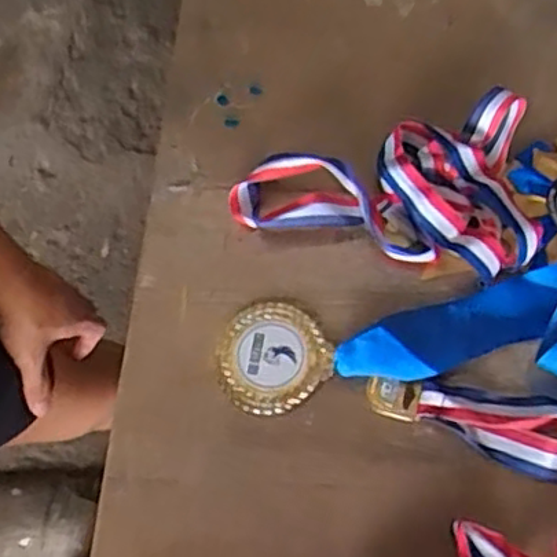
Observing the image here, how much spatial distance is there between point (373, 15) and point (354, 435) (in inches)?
14.44

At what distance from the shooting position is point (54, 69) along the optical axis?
1590 millimetres

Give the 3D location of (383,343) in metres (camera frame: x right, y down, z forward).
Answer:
(0.068, 0.041, 0.507)

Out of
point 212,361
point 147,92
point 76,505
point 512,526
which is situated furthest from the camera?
point 147,92

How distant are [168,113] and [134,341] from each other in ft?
0.654

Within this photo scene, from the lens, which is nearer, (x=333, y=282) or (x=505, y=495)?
(x=505, y=495)

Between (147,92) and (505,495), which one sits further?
(147,92)

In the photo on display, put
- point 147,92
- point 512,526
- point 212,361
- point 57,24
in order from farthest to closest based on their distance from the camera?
point 57,24 → point 147,92 → point 212,361 → point 512,526

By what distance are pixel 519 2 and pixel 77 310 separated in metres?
0.461

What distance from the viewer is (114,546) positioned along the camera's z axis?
483 mm

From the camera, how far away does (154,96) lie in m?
1.477

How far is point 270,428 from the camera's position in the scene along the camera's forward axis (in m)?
0.513

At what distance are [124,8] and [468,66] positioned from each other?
1162 mm

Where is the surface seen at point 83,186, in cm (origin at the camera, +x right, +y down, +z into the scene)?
(-37.5, -17.8, 149.5)

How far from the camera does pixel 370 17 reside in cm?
66.2

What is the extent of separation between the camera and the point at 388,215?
563 mm

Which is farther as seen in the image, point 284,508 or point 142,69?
point 142,69

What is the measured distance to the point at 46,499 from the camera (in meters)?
1.228

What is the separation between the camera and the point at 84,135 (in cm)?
152.0

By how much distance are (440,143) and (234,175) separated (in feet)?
0.513

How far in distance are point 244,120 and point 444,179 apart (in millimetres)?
174

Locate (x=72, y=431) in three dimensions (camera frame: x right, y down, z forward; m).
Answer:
(-0.201, 0.148, 0.784)

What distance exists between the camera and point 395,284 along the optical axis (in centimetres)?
54.9
